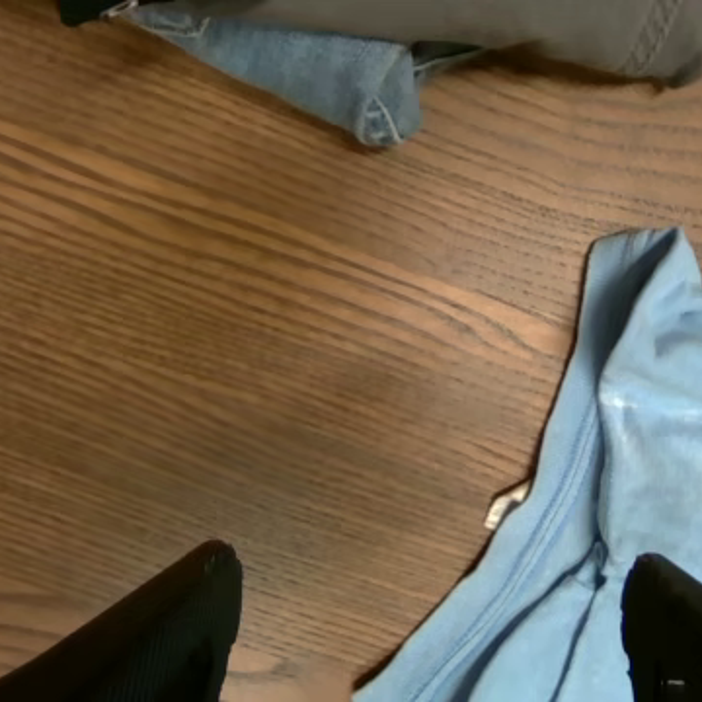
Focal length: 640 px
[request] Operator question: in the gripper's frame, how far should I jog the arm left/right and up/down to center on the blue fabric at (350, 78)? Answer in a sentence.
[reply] Move the gripper 1.1 in left and 2.5 in up.
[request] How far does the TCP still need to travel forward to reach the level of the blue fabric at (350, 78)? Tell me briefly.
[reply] 5.6 in.
